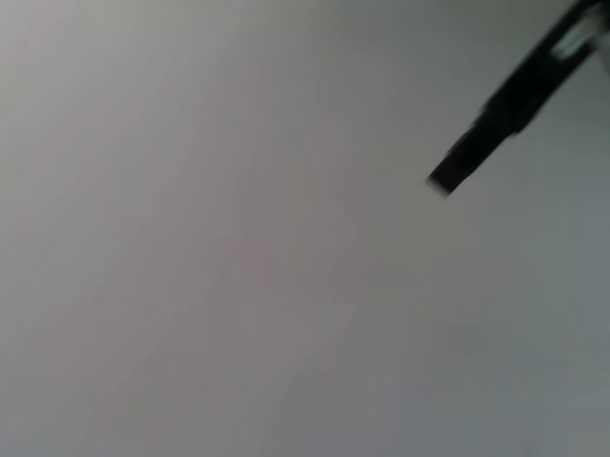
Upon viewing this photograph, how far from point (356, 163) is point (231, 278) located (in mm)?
132

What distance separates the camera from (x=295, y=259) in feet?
1.632

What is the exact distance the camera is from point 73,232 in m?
0.492

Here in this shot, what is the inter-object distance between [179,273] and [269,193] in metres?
0.093

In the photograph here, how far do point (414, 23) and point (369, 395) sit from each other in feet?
0.944

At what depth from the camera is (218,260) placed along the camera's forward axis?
0.495 metres

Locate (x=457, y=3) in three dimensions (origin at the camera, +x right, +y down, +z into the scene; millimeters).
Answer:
(116, -171, 494)

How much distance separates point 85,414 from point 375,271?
24.5cm

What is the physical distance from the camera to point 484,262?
49.6 centimetres

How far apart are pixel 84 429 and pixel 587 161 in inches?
16.96

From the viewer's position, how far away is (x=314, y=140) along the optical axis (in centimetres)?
49.8

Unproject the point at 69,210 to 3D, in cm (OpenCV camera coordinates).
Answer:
(-18.2, -1.4, 49.3)

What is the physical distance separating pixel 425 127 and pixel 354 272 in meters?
0.123

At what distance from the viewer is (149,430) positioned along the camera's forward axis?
0.486m

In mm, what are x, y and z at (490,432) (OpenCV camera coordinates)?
(141, 155, 496)

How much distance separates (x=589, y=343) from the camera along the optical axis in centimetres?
49.9

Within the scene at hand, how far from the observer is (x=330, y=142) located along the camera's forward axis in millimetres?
499

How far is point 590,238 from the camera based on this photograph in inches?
19.56
